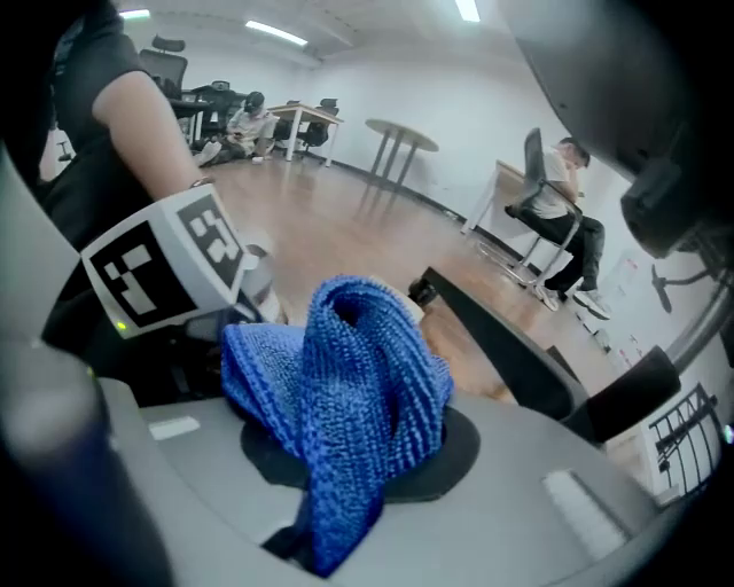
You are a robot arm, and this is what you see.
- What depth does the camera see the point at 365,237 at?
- Approx. 0.58 metres
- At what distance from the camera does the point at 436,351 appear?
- Approx. 0.29 metres
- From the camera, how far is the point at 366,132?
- Approx. 2.09 metres
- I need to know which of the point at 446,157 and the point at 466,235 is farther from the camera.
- The point at 446,157
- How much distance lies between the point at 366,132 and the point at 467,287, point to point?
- Approx. 2.85 metres
